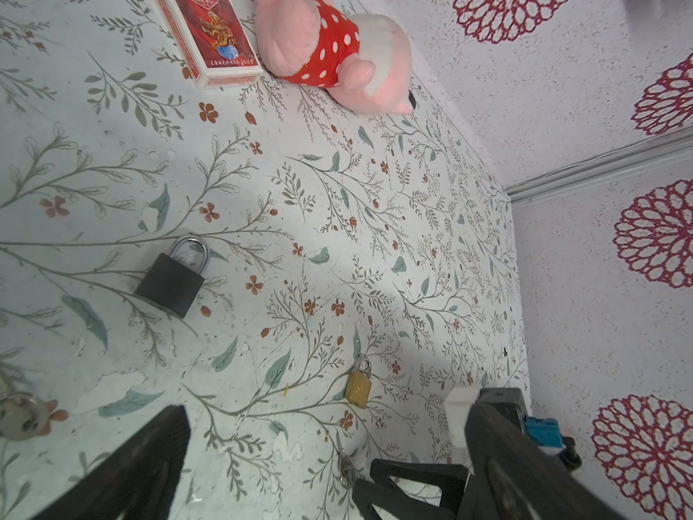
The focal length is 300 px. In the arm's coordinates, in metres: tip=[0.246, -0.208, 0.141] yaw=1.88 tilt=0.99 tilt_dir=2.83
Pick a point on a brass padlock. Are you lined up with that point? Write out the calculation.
Brass padlock: at (357, 393)
Going straight down, the gripper lands at: (182, 384)
Gap right in the image ≈ 0.151 m
Gap up in the image ≈ -0.019 m
Image right, in the arm's axes = (cos(yaw), sin(yaw)) = (cos(1.88), sin(1.88)) = (-0.304, 0.953)
Image up, in the arm's axes = (-sin(yaw), cos(yaw)) = (-0.953, -0.304)
Move = gap right · image right + gap up · image up = 0.151 · (-0.304, 0.953) + (-0.019) · (-0.953, -0.304) = (-0.028, 0.150) m
New position = tip + move = (0.246, -0.208) + (-0.028, 0.150) = (0.218, -0.058) m
Length of the move = √((-0.028)² + 0.150²) = 0.153 m
Lined up (within 0.02 m)? 0.153 ≥ 0.02, so no
